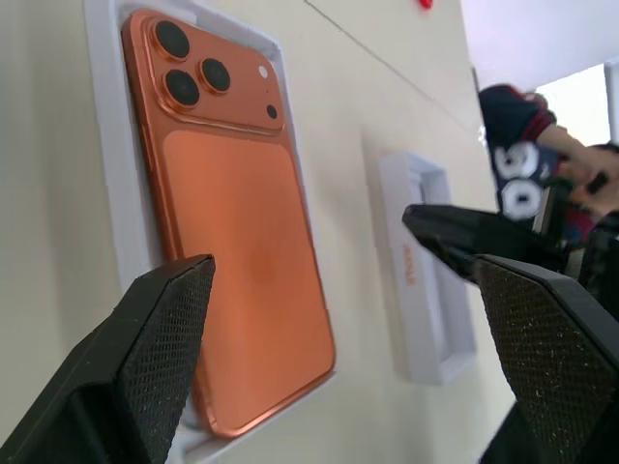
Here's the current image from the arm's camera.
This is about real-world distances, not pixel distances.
[request] Measure pixel (x=125, y=362) to pixel (x=293, y=351), straight line. Answer in a sentence.
[reply] It comes to 111 millimetres.
[request] Measure pixel (x=34, y=88) to pixel (x=398, y=269), straight line. Answer in a sentence.
[reply] It comes to 254 millimetres.
[request] Measure pixel (x=215, y=18) to pixel (x=484, y=294), straight line. Answer in a sentence.
[reply] It comes to 163 millimetres.
[request] farther from camera: pixel (x=484, y=294) or pixel (x=215, y=18)? Answer in a sentence.
[reply] Pixel (x=215, y=18) is the farther one.
[request] What's the z-distance of pixel (x=125, y=362) from the camera? Tell me briefly.
[reply] Approximately 58 millimetres.
[request] which of pixel (x=34, y=88) and pixel (x=293, y=351) does the camera see from farther away
Answer in a sentence.
[reply] Pixel (x=293, y=351) is the more distant one.
[request] Range to pixel (x=398, y=269)? Tell me briefly.
[reply] 305 millimetres from the camera.
